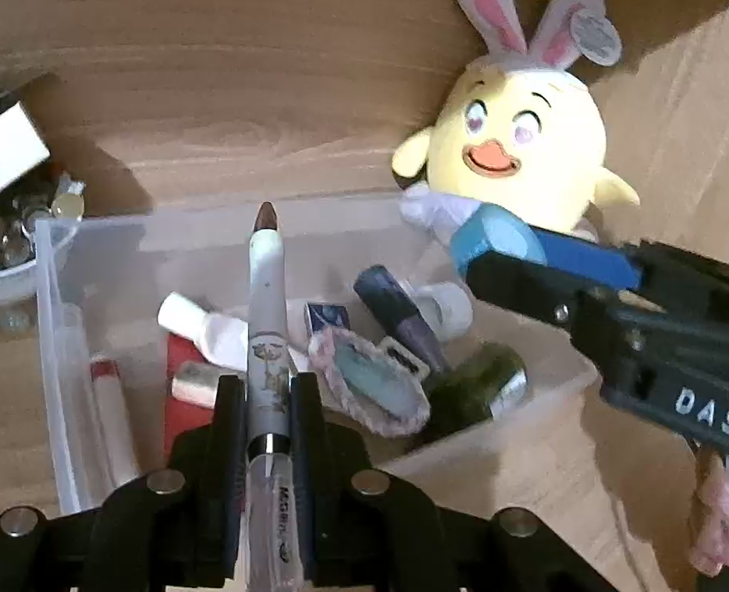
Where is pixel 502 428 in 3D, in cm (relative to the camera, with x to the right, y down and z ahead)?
(6.1, 5.7, 19.7)

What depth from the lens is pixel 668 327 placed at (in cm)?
12.0

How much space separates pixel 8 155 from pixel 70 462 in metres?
0.16

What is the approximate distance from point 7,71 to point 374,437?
0.30 meters

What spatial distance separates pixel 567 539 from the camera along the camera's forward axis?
247mm

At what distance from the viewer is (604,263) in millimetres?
181

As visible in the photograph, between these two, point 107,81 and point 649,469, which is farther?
point 649,469

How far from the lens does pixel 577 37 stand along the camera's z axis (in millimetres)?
339

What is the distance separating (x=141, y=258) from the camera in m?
0.23

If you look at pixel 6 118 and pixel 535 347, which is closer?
pixel 6 118

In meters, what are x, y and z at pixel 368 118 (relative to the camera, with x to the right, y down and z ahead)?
(0.007, -0.152, 0.394)

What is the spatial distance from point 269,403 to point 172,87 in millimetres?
257

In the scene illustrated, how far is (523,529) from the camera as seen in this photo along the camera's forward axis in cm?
7.3

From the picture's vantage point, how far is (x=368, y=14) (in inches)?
12.64

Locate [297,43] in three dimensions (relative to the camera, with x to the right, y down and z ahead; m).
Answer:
(-0.042, -0.181, 0.309)

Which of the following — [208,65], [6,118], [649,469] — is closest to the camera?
[6,118]

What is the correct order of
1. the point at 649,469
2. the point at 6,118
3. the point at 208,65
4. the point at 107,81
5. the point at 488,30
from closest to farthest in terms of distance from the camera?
the point at 6,118
the point at 107,81
the point at 208,65
the point at 649,469
the point at 488,30

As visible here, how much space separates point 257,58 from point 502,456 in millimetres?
309

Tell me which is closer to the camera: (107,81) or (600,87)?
(107,81)

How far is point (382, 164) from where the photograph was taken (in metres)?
0.44

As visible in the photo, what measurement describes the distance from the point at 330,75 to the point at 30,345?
0.938 feet

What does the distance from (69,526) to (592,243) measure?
0.20 metres

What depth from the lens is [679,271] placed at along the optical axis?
0.17 meters
